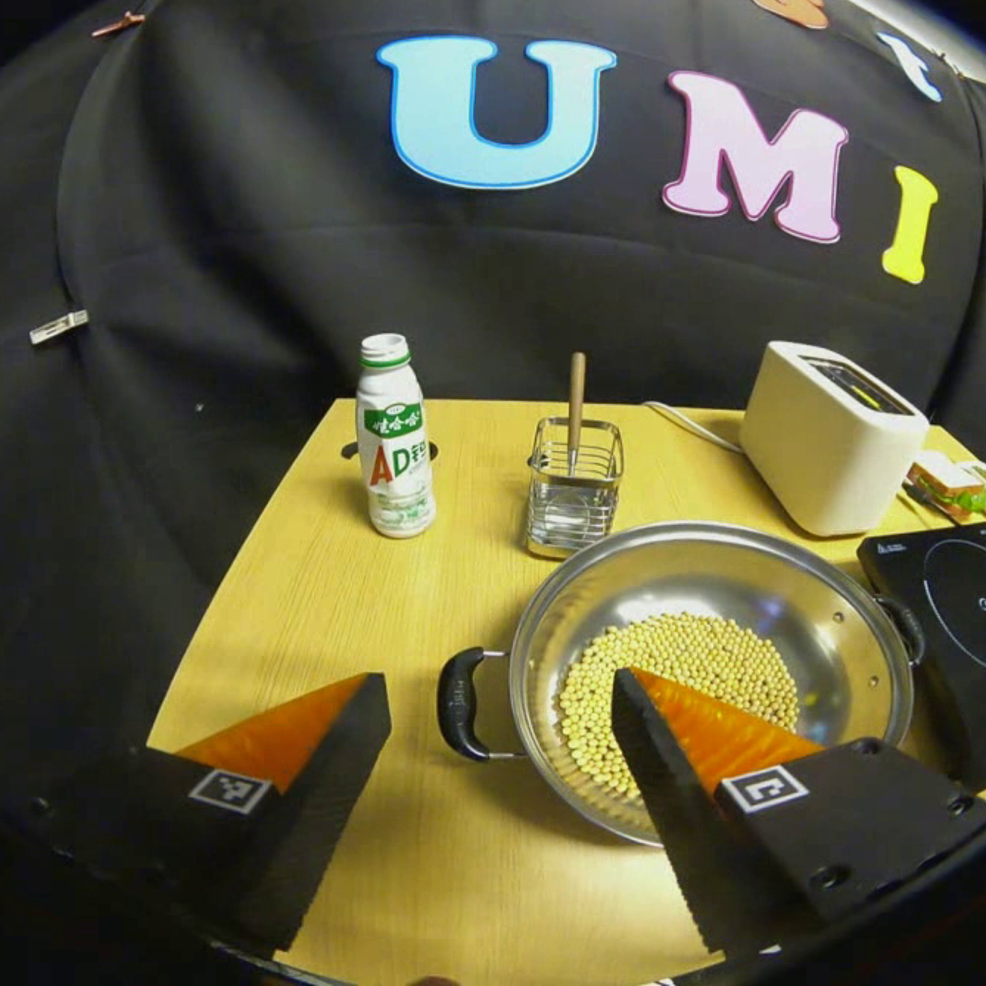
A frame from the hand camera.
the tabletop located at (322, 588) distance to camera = 35.8 cm
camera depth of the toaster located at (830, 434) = 39.4 cm
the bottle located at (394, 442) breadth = 5.6 cm
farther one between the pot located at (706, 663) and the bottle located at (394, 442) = The bottle
